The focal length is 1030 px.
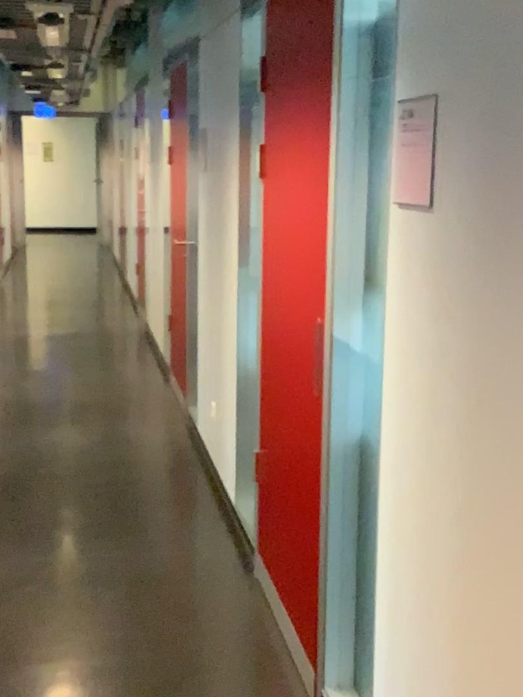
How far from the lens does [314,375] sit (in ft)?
10.1

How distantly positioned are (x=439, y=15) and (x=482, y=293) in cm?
56

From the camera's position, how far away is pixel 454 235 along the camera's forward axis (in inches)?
73.9

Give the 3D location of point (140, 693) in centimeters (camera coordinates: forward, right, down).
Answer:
(306, -36, 102)

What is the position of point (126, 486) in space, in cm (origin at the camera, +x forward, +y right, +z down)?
(493, -65, 66)

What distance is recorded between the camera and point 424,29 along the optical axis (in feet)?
6.53

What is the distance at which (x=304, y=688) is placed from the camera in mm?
3081

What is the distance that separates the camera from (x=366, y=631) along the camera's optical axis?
249cm

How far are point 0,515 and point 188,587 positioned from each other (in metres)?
1.12

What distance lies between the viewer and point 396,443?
7.27 ft

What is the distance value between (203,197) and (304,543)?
2150 mm

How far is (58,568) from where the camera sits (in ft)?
13.0

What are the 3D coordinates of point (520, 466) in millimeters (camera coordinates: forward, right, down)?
(1614, 400, 183)

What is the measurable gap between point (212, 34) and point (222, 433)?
1748mm

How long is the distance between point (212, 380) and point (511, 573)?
3.10 metres

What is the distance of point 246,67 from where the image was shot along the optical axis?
390 cm

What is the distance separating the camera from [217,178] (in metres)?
4.50
